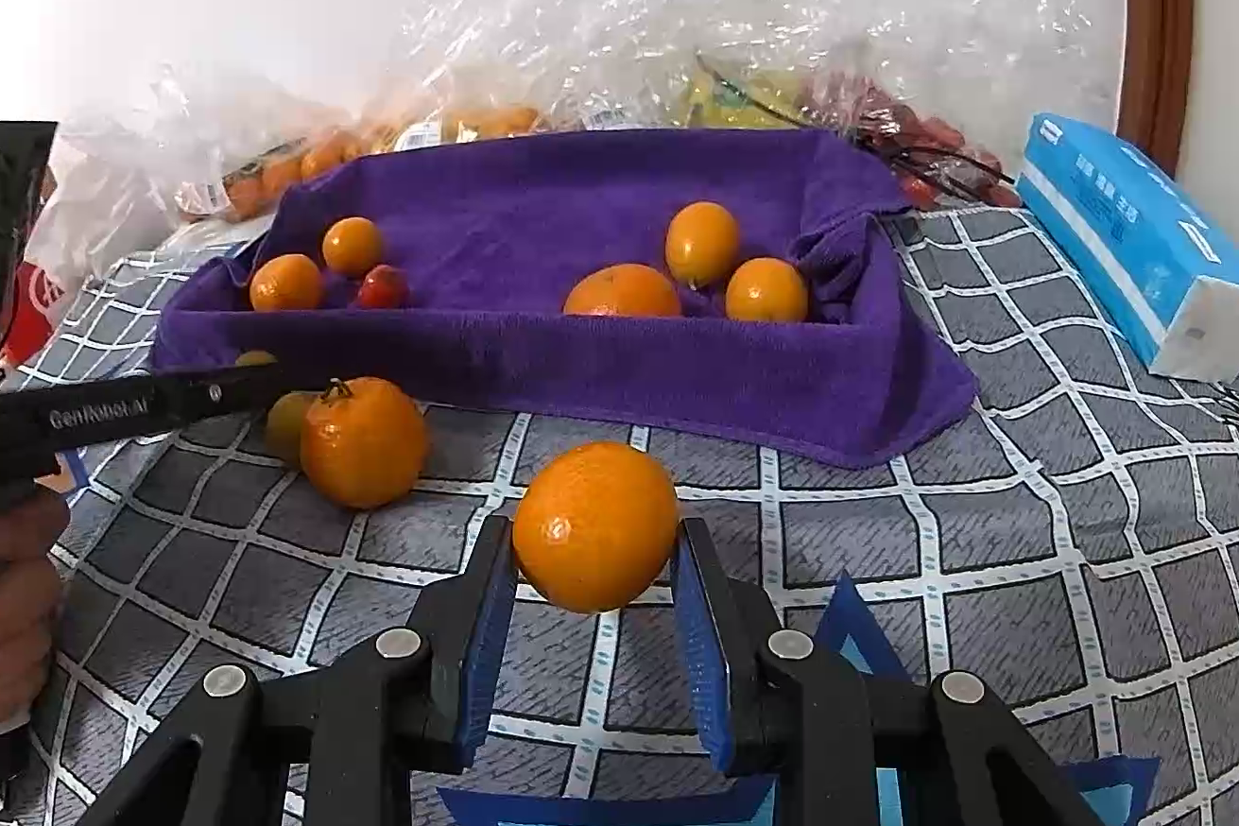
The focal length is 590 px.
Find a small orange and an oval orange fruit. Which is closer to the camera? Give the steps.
Small orange: at (595, 521), depth ≈ 10.7 cm
Oval orange fruit: at (628, 286), depth ≈ 20.0 cm
Depths: 10.7 < 20.0
Answer: small orange
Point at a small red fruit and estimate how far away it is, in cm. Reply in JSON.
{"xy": [386, 291], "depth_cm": 25.4}
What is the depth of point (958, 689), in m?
0.062
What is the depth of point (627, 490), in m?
0.111
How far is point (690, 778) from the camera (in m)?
0.106
